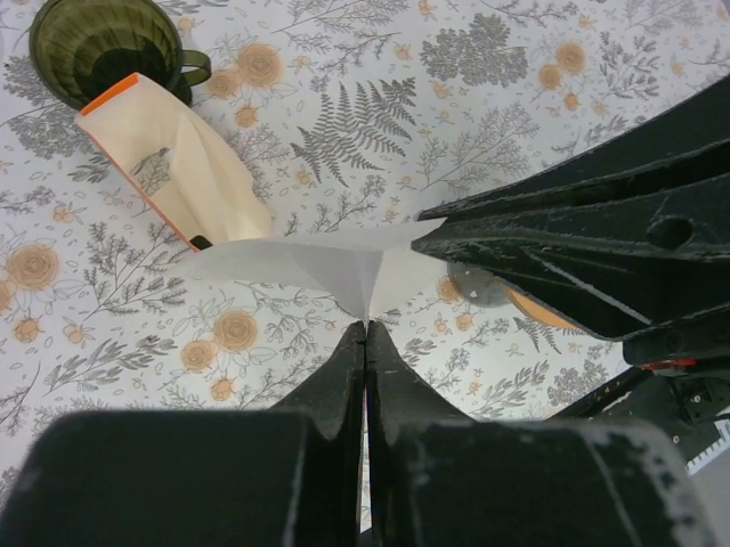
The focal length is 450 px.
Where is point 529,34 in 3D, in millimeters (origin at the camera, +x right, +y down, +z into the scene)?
(186, -283, 522)

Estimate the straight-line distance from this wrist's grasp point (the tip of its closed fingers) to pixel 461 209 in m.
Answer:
0.053

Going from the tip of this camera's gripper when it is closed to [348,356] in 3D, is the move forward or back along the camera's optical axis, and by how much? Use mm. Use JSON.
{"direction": "back", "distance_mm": 39}

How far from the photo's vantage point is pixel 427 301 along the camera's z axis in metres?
0.468

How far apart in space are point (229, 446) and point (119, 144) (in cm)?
37.9

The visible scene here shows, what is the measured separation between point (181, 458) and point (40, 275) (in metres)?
0.453

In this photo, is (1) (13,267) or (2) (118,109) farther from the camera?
(1) (13,267)

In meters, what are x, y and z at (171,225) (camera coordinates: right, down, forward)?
(-0.173, -0.043, 0.385)

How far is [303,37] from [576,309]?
0.421 m

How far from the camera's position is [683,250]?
0.103 meters

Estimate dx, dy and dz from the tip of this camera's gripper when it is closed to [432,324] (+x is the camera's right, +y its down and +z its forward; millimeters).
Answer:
(66, 32, 320)

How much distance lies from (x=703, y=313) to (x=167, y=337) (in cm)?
40.3

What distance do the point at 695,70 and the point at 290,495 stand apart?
747 mm

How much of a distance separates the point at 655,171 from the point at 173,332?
0.400 meters

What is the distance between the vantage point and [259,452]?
3.2 centimetres

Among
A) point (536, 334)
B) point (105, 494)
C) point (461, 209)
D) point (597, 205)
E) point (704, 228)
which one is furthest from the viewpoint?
point (536, 334)

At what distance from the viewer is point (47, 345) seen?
1.268 feet

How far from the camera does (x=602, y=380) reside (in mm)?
511

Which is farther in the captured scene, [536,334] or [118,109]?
[536,334]

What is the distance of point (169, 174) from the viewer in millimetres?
416

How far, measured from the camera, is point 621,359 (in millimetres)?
518

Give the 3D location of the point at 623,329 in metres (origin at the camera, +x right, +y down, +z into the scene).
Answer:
(0.088, 0.019, 0.155)

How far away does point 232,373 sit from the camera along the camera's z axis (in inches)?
16.53

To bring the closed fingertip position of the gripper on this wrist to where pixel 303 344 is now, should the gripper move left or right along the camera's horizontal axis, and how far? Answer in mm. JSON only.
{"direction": "left", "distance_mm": 64}

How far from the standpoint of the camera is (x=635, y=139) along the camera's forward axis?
4.66 inches

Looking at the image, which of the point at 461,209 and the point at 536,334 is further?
the point at 536,334

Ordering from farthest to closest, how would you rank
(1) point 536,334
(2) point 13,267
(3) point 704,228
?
(1) point 536,334 > (2) point 13,267 > (3) point 704,228
